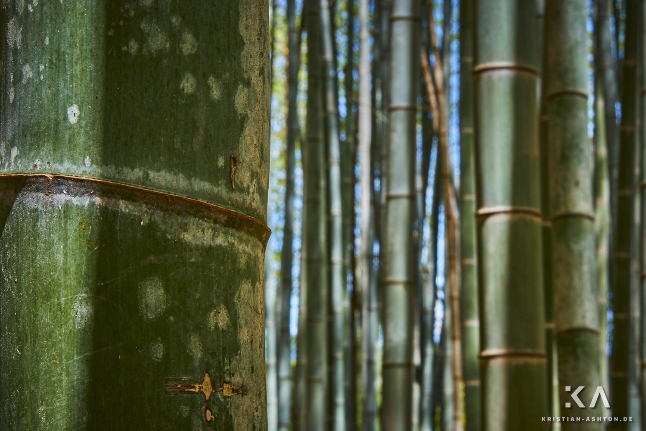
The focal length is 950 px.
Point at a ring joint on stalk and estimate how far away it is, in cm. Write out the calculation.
Pixel: (504, 67)
Edges: (473, 67), (535, 68)
Size in pixels = √((535 - 473)² + (68 - 67)²) = 62 px
True size ≈ 11.8 cm
Depth = focal length × true size / size in pixels = 950 × 11.8 / 62 = 180.8 cm
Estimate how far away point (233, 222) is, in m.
1.027
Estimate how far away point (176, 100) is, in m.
1.003
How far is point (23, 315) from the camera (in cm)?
98.2
